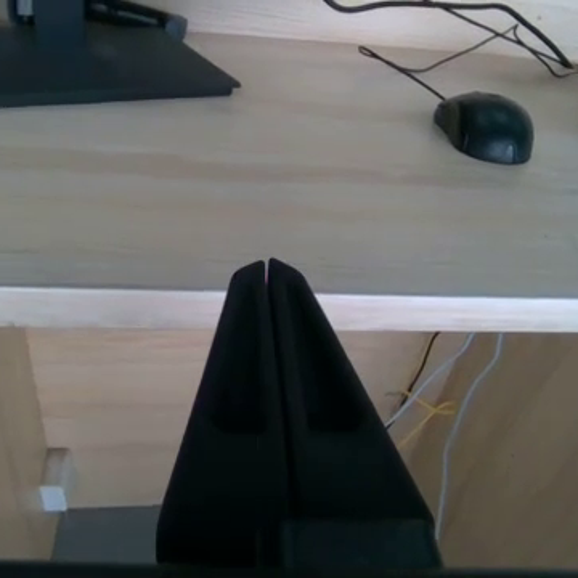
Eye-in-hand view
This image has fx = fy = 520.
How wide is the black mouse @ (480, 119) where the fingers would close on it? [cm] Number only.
6.9
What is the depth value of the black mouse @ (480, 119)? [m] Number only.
0.348
